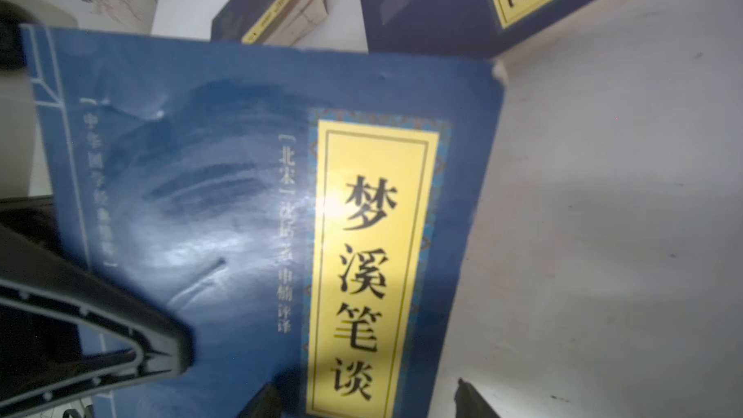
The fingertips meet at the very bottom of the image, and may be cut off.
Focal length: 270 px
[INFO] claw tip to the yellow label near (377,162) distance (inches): 3
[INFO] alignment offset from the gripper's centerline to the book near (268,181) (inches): 1 left, 3 up
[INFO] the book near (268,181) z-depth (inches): 3
